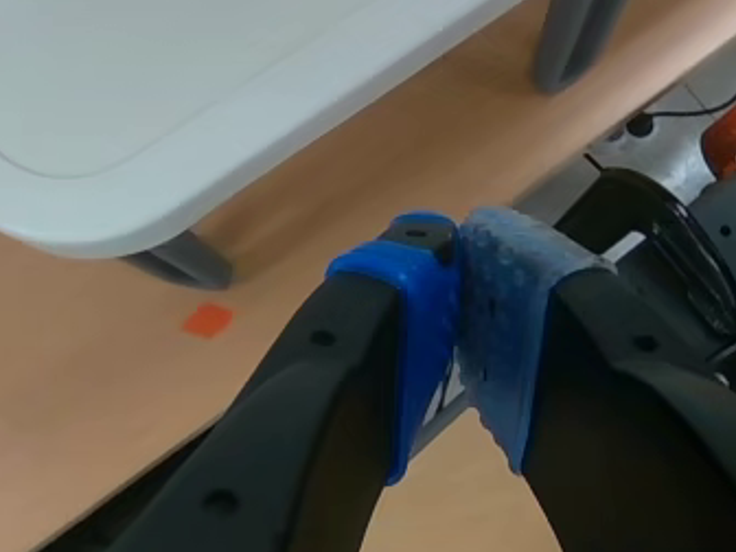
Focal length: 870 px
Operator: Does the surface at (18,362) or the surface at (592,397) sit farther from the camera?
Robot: The surface at (18,362)
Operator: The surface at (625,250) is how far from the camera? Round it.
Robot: Roughly 19 in
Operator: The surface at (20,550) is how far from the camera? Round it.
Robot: Roughly 19 in
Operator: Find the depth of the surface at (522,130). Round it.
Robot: Roughly 20 in
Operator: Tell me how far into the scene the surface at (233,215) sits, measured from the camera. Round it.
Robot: Roughly 20 in
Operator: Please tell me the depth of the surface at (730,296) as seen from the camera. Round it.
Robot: Roughly 18 in
